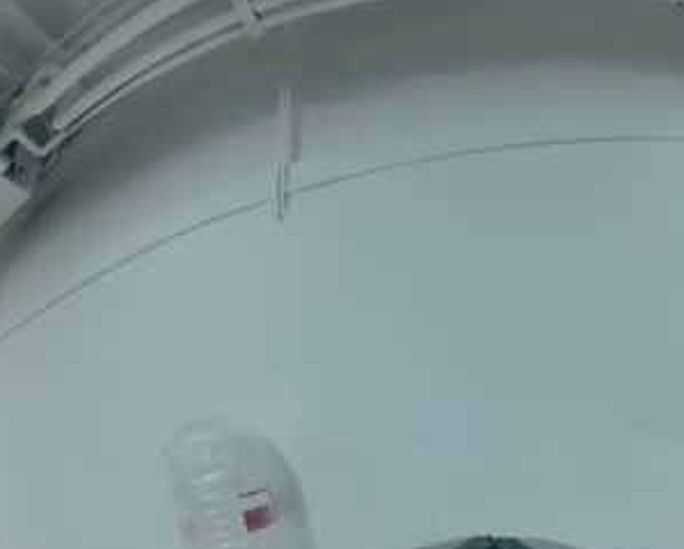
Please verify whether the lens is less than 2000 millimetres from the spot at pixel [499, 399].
yes
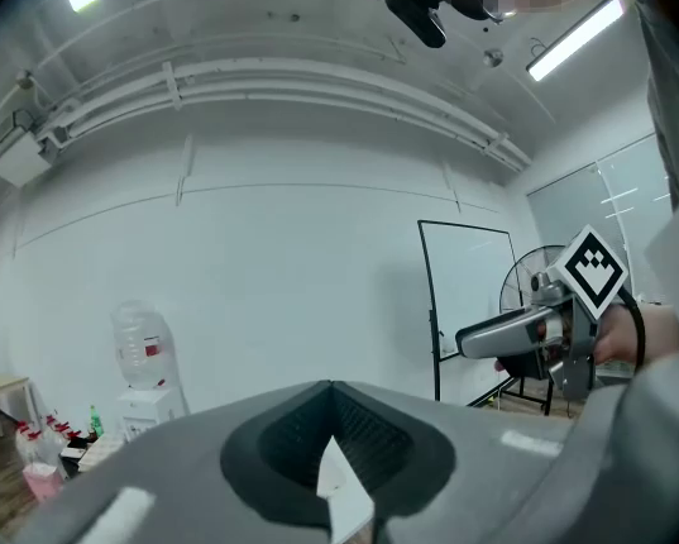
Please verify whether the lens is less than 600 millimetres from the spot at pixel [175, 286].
no
